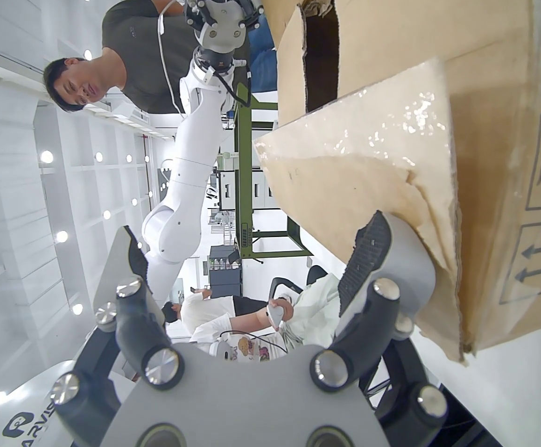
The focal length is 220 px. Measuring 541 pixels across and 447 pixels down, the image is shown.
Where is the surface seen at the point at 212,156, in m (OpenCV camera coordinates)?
(-0.118, -0.132, 0.428)

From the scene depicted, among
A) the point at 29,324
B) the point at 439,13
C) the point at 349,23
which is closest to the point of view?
the point at 439,13

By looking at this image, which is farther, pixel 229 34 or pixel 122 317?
pixel 229 34

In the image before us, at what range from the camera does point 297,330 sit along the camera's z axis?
0.781 metres

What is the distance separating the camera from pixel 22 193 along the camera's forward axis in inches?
131.45

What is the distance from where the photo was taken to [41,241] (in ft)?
12.268

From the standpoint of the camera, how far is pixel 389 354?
80 mm

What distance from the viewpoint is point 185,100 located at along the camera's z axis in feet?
1.351

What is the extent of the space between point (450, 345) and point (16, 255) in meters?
5.503

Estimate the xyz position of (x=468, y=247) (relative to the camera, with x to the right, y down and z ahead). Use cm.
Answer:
(7.8, 1.0, 8.8)

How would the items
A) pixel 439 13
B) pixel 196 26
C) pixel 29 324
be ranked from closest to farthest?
pixel 439 13, pixel 196 26, pixel 29 324

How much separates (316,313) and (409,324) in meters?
0.710

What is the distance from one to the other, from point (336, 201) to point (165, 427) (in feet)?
0.429

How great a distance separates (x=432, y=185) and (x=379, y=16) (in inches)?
4.11

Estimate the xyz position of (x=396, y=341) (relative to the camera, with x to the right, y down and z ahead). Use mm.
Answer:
(44, 42, 80)

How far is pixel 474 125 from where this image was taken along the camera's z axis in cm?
8.1

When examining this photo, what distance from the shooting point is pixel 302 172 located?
181 millimetres

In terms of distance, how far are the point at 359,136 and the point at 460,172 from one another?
1.72 inches

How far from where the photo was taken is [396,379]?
0.075 metres

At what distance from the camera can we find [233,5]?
0.949 feet

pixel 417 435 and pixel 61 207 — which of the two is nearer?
pixel 417 435

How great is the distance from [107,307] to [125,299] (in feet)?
0.036

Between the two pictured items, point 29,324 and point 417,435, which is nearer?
point 417,435
